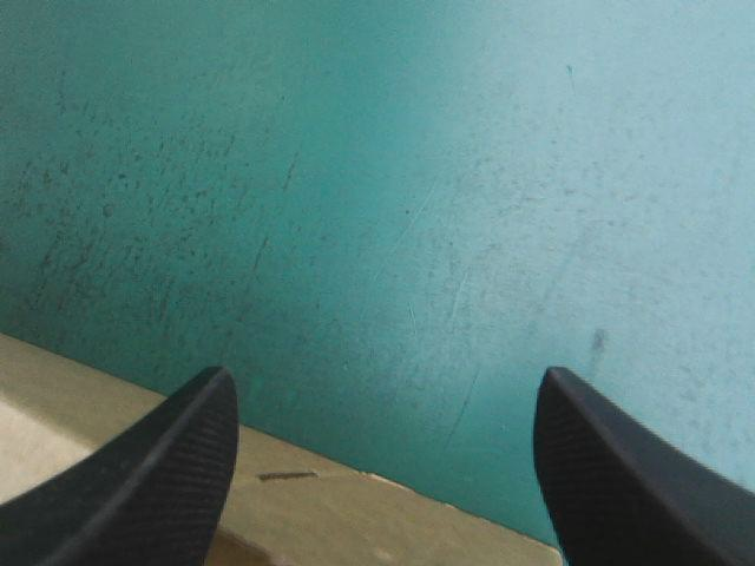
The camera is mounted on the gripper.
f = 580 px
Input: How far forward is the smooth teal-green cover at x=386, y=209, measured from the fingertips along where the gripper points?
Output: Approx. 219 millimetres.
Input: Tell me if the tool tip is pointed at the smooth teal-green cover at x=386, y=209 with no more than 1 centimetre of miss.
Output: No.
